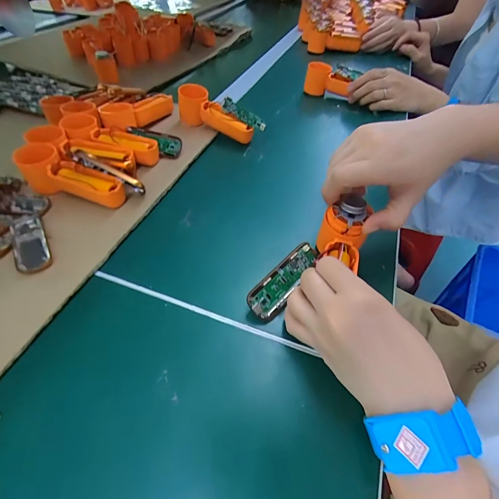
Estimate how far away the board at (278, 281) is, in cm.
26.4
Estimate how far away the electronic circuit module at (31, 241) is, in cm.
29.4
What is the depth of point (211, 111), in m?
0.427
